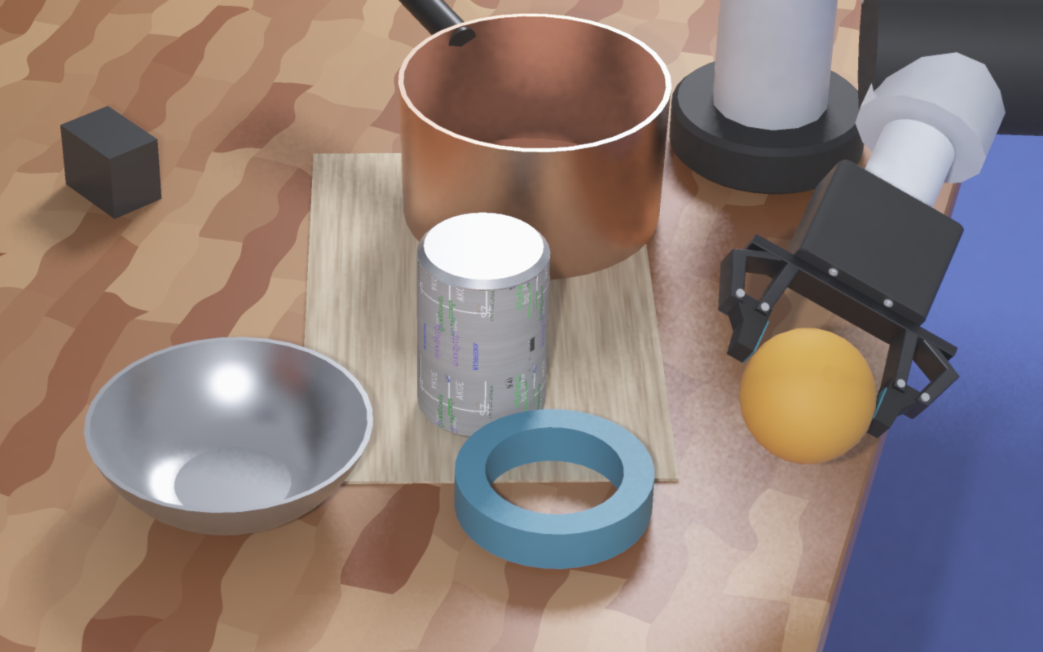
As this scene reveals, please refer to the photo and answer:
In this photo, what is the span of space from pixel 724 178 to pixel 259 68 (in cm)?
34.9

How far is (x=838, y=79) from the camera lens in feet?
5.794

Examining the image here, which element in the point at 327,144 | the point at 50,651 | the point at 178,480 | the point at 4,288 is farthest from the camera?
the point at 327,144

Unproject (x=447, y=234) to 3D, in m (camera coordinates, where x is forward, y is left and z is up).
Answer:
(1.464, 0.041, 0.051)

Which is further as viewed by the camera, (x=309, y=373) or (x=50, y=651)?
(x=309, y=373)

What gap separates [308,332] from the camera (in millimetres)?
1573

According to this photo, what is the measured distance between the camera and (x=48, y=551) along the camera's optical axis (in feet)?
4.620

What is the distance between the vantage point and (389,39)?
6.133ft

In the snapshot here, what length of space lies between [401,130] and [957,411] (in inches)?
54.48

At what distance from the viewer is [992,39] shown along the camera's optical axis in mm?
1449

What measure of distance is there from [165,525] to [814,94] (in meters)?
0.542

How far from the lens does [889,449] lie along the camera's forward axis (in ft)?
9.290

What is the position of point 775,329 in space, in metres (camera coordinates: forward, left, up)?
(1.589, -0.154, -0.002)

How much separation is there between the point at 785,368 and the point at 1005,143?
2.072 metres

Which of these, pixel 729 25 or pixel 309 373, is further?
pixel 729 25

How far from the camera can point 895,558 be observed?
2.684 m

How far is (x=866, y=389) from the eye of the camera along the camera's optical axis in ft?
4.465
